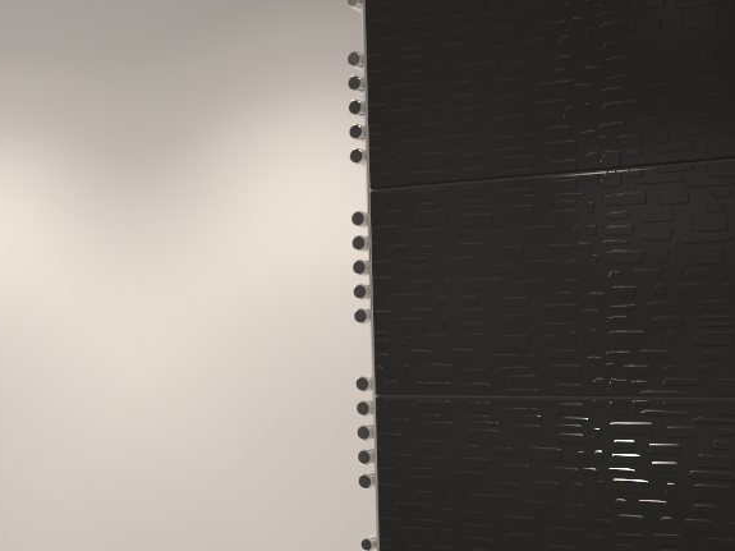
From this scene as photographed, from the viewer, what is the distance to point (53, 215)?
324 cm

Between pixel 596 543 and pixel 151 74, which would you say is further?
pixel 151 74

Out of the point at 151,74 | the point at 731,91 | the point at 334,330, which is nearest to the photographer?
the point at 731,91

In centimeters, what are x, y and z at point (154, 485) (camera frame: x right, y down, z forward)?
(-59, 58, 308)

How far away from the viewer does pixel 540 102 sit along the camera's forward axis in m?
1.46

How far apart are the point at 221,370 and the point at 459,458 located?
1596 millimetres

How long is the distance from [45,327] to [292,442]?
0.86 metres

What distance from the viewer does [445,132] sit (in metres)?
1.51

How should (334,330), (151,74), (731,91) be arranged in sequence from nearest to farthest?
(731,91) < (334,330) < (151,74)

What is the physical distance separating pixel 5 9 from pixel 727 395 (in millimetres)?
2642

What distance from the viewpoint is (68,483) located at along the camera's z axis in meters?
3.20

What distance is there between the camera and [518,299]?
147 cm

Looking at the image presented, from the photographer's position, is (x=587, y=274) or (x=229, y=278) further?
(x=229, y=278)

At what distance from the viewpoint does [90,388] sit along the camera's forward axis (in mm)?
3176

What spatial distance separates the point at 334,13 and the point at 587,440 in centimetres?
175

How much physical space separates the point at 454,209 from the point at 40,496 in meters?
2.17

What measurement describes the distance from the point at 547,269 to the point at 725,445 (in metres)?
0.30

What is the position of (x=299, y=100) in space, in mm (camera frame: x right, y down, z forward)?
(-176, -451, 2935)

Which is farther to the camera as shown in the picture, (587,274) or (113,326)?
(113,326)

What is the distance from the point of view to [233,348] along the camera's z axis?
9.82 feet

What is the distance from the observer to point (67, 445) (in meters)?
3.20

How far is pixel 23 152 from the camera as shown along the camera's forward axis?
329 cm

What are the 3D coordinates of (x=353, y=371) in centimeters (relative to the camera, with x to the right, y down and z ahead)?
(-4, 24, 285)
